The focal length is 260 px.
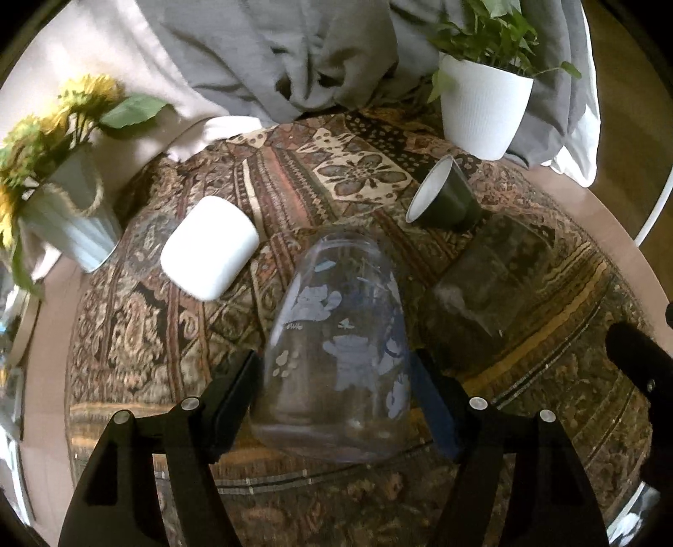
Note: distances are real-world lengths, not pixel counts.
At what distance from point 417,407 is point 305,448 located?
0.09m

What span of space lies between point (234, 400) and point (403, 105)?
1.530 feet

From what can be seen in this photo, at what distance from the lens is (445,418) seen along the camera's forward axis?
0.226 ft

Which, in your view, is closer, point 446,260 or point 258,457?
point 258,457

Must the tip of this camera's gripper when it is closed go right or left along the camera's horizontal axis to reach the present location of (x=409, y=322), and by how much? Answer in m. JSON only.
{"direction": "right", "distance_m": 0.054}

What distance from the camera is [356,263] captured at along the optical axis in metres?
0.12

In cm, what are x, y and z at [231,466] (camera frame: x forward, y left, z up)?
(12.9, 6.7, -11.8)

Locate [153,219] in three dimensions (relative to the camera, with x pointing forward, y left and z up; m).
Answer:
(0.299, 0.260, 0.095)

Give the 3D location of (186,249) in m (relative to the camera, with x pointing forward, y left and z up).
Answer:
(0.169, 0.110, 0.027)

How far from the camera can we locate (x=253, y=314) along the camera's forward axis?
0.19 meters

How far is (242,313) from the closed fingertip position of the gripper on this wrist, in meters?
0.10

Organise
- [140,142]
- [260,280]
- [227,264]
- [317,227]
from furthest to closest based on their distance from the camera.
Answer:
[140,142] → [317,227] → [260,280] → [227,264]

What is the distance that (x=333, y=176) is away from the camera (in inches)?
11.61

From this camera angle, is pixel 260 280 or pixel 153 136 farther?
pixel 153 136

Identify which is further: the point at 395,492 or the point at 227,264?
the point at 227,264

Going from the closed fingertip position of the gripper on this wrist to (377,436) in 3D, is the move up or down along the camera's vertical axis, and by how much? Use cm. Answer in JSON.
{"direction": "down", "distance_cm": 1.8}

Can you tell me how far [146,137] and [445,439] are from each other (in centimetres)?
47.8

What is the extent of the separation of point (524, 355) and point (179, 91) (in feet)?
1.72

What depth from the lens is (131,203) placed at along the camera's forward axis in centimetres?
32.2

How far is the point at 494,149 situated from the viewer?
0.953 ft

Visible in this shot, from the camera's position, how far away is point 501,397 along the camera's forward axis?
136 mm

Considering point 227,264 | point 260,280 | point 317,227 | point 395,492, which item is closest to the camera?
point 395,492

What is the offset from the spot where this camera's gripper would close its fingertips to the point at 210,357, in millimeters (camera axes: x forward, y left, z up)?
(45, 94, -20)

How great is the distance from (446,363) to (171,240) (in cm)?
21.8

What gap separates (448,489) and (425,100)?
51.3 cm

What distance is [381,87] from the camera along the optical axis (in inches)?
12.71

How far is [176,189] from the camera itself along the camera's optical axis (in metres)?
0.34
